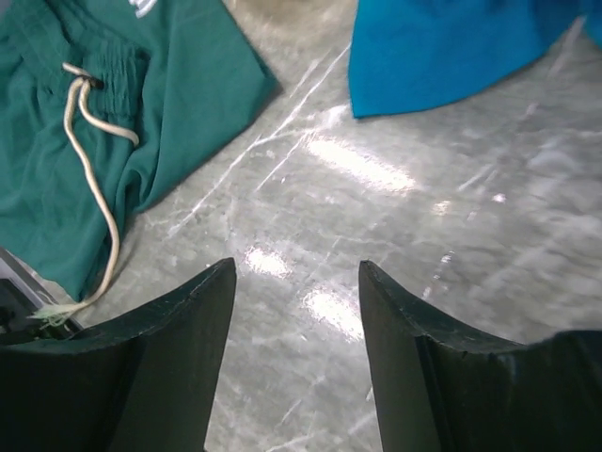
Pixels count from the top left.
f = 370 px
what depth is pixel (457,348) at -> about 61 millimetres
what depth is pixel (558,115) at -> about 211 millimetres
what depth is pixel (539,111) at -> about 215 millimetres
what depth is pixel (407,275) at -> about 233 millimetres
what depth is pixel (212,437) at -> about 273 millimetres
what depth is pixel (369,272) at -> about 128 millimetres
